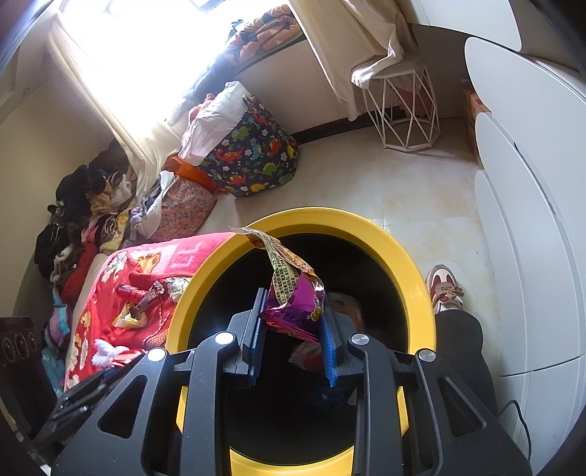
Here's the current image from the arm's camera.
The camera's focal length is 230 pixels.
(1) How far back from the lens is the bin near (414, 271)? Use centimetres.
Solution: 13.8
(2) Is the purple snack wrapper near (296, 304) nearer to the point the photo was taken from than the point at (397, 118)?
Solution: Yep
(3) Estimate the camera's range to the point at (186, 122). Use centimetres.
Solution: 139.7
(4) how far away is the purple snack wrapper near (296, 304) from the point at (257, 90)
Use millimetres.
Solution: 1388
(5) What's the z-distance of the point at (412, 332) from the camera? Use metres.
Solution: 0.120
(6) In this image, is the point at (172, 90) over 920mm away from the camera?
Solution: Yep
